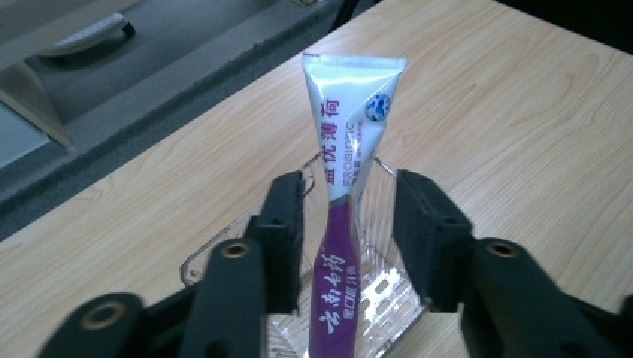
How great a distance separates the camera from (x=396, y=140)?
31.7 cm

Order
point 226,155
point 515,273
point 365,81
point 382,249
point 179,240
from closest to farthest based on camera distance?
point 515,273 → point 365,81 → point 382,249 → point 179,240 → point 226,155

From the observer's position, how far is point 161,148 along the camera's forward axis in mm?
349

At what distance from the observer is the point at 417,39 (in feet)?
1.294

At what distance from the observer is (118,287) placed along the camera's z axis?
271 mm

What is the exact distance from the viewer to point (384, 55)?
0.385 metres

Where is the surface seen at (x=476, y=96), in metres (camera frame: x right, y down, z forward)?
(0.169, -0.086, 0.335)

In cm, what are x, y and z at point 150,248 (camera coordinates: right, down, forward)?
(-14.7, 6.3, 28.7)

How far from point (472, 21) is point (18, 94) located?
1.437 metres

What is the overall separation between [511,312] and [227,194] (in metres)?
0.278

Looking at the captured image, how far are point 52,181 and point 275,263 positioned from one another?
1.414m

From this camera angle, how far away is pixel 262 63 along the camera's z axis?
1.355m

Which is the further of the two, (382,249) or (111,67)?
(111,67)

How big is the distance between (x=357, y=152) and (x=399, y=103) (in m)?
0.223

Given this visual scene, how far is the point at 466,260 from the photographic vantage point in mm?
75

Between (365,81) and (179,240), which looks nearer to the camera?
(365,81)

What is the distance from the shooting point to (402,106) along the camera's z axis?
1.116 ft

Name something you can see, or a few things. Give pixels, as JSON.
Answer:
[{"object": "clear plastic holder", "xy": [376, 293]}]
